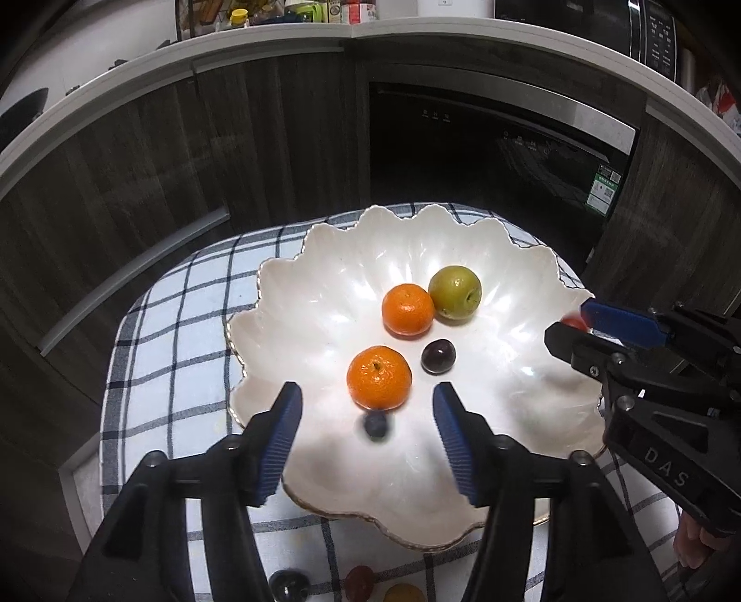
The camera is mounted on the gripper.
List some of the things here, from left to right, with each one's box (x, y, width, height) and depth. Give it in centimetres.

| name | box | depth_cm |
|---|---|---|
| white scalloped bowl | [227, 205, 376, 345] | 24.5 |
| blueberry | [363, 411, 25, 29] | 17.6 |
| black microwave | [368, 65, 268, 210] | 36.7 |
| dark cherry | [421, 339, 35, 36] | 20.9 |
| green round fruit | [428, 265, 54, 55] | 22.7 |

